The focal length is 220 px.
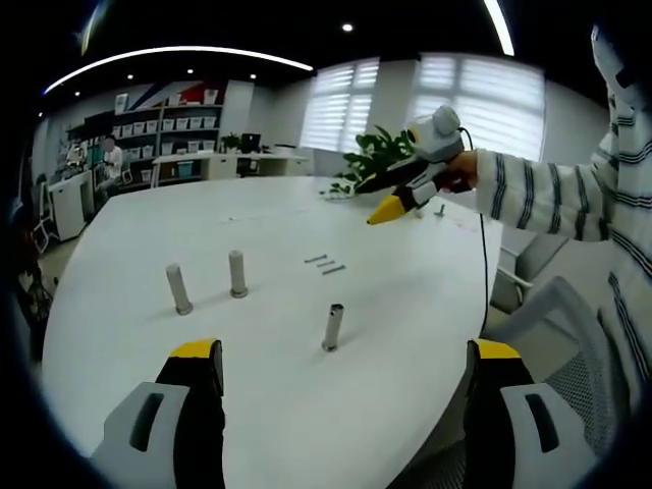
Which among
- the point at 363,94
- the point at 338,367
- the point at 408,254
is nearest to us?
the point at 338,367

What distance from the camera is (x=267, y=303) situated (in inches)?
11.08

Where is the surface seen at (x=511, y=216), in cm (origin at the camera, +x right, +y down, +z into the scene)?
(24.1, -4.7, 23.4)

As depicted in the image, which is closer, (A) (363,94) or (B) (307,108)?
(A) (363,94)

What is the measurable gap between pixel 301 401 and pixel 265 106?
6.100 m

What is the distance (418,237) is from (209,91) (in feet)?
17.241

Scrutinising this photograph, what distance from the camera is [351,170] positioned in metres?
0.905

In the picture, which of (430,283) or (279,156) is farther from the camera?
(279,156)

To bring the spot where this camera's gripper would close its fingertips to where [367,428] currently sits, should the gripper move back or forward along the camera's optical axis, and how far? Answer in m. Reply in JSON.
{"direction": "forward", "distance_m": 0.033}

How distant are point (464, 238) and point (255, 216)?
0.760 meters

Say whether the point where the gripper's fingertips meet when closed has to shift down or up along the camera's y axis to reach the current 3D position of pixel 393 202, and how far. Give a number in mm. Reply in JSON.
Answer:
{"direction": "up", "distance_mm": 114}

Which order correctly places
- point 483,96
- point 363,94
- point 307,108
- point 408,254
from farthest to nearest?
point 307,108
point 363,94
point 483,96
point 408,254

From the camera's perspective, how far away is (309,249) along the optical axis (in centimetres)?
44.8

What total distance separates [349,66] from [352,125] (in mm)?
1285

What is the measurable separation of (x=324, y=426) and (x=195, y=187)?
964 mm

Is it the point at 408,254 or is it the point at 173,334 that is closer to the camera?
the point at 173,334

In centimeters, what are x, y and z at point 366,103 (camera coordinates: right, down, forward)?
(38.6, -225.8, 277.9)

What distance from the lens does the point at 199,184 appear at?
2.626ft

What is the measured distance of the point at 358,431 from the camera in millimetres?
145

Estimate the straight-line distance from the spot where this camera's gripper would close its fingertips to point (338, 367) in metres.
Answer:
0.119

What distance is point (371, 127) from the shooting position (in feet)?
9.029

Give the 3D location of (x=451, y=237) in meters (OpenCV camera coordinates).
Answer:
(0.411, -0.043, 0.730)

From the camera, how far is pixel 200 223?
45.9 cm

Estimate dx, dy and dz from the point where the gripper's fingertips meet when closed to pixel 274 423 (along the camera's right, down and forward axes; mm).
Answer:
(-62, 95, 23)

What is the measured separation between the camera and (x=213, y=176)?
234.6 centimetres

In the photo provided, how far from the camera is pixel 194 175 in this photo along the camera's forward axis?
3.721m

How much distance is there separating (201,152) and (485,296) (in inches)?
155.83
